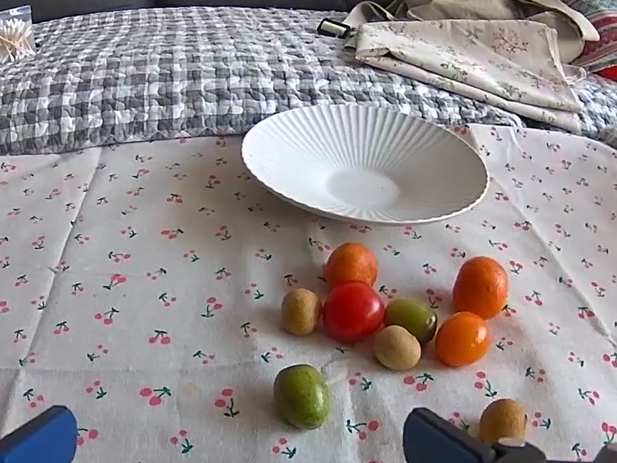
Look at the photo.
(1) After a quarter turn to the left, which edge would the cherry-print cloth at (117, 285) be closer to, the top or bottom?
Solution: Bottom
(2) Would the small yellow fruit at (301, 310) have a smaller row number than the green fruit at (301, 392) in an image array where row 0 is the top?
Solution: Yes
